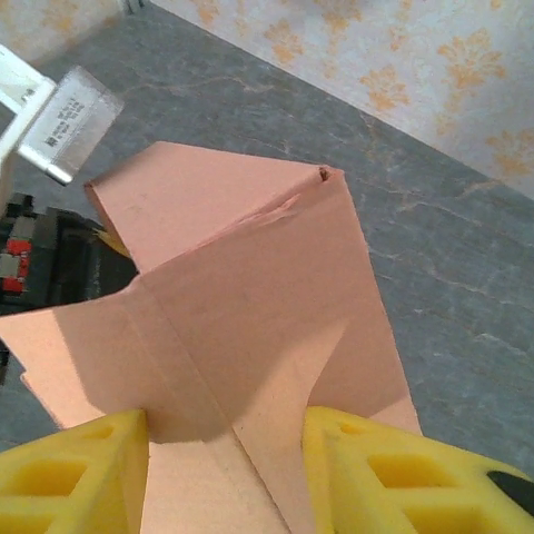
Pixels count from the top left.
Question: Say how the jaws should travel, in their own frame, to arrive at the paper box seen at (251, 317). Round it.
Answer: Relative to the jaws and in their own frame, the paper box seen at (251, 317) is 1 cm right, 3 cm up and 0 cm forward.

